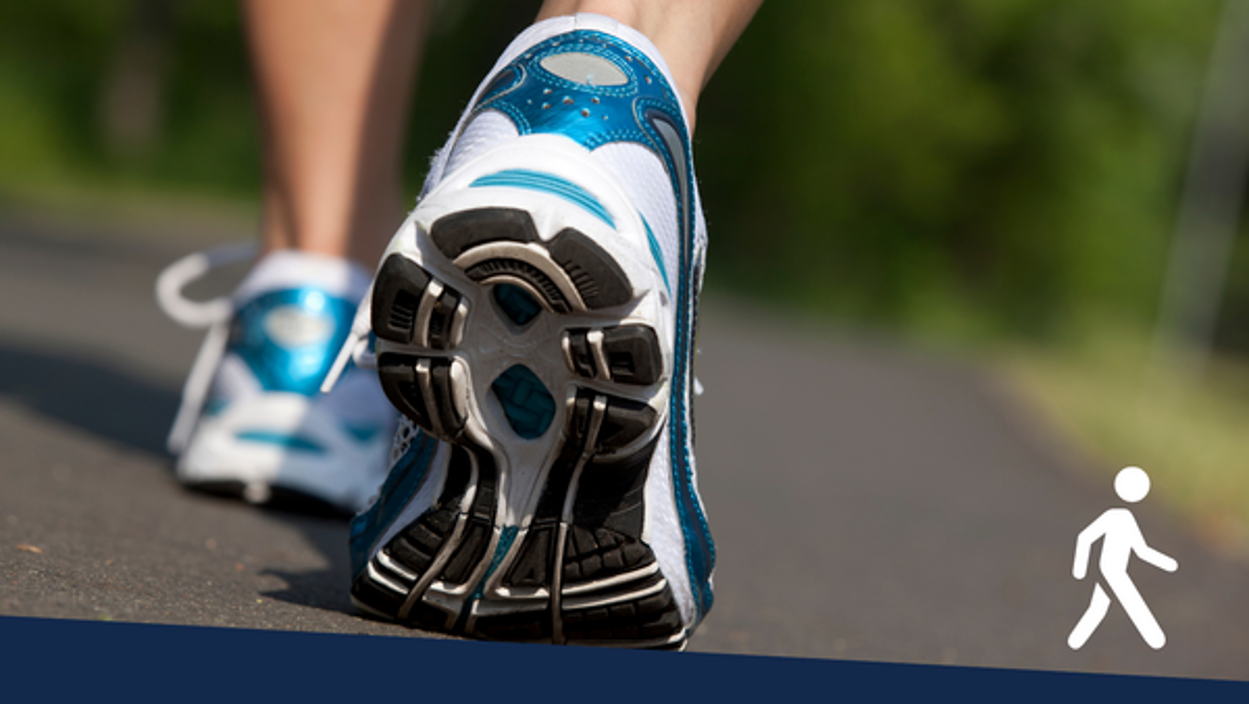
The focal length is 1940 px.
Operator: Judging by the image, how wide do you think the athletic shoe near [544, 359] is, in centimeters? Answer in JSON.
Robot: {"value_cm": 10.2}
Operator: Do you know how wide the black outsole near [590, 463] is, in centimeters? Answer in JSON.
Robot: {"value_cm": 8.9}
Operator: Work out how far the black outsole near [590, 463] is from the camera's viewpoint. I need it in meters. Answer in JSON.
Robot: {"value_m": 0.580}
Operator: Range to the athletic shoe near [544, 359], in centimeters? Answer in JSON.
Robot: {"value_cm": 57.2}
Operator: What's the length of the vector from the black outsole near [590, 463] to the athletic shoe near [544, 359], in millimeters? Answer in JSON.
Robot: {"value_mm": 35}
